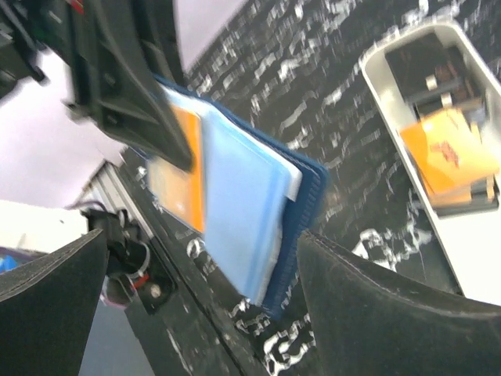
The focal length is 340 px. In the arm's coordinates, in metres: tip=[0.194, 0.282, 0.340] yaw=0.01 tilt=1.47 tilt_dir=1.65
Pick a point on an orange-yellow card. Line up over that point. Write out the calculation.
Orange-yellow card: pixel (176, 184)
Spot straight below the gripper: (250, 268)
Offset right in the picture: about -0.046 m
Offset up in the picture: about 0.068 m
Picture right, in the arm's axes = (cos(yaw), sin(yaw)) = (cos(0.01), sin(0.01)) = (1.000, 0.010)
Picture up, in the arm's axes = (-sin(yaw), cos(yaw)) = (-0.010, 1.000)
Move = offset right * picture right + offset up * picture up = -0.046 * (1.000, 0.010) + 0.068 * (-0.010, 1.000) = (-0.047, 0.068) m
New position = tip + move = (0.194, 0.282) + (-0.047, 0.068) = (0.147, 0.350) m
Length of the move = sqrt((-0.047)^2 + 0.068^2) = 0.083 m
Lined up before the move (within 0.02 m)? 0.083 >= 0.02, so no
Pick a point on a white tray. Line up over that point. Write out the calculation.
White tray: pixel (487, 239)
Spot straight below the gripper: (250, 268)
Offset right in the picture: about 0.140 m
Offset up in the picture: about 0.077 m
Picture right, in the arm's axes = (cos(yaw), sin(yaw)) = (cos(0.01), sin(0.01)) = (1.000, 0.010)
Picture up, in the arm's axes = (-sin(yaw), cos(yaw)) = (-0.010, 1.000)
Move = offset right * picture right + offset up * picture up = 0.140 * (1.000, 0.010) + 0.077 * (-0.010, 1.000) = (0.139, 0.078) m
New position = tip + move = (0.194, 0.282) + (0.139, 0.078) = (0.333, 0.360) m
Length of the move = sqrt(0.139^2 + 0.078^2) = 0.159 m
Lined up before the move (within 0.02 m)? 0.159 >= 0.02, so no
